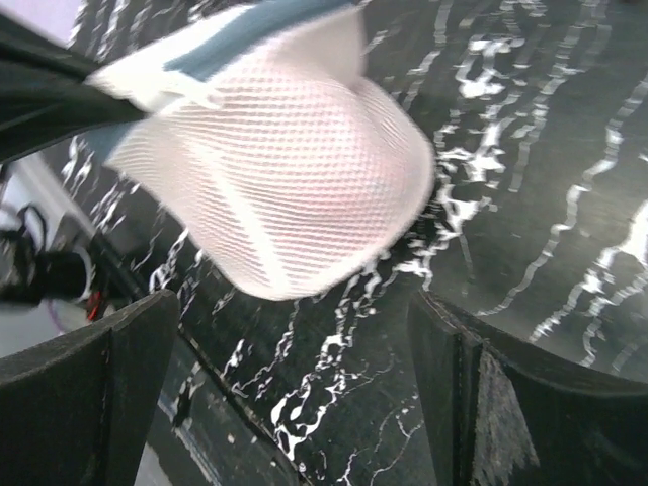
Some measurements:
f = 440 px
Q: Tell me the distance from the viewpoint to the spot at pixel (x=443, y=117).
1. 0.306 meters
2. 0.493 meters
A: 1.
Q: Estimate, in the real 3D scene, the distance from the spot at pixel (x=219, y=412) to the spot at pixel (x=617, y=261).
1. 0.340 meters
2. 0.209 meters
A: 1.
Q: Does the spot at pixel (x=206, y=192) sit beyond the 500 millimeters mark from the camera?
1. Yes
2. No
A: 2.
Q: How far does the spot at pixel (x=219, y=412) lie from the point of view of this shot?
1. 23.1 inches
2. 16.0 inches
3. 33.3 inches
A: 2.
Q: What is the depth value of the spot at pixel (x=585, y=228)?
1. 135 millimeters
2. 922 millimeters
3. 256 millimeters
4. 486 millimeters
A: 3.
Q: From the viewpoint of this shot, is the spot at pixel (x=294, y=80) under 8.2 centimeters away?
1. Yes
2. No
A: 2.
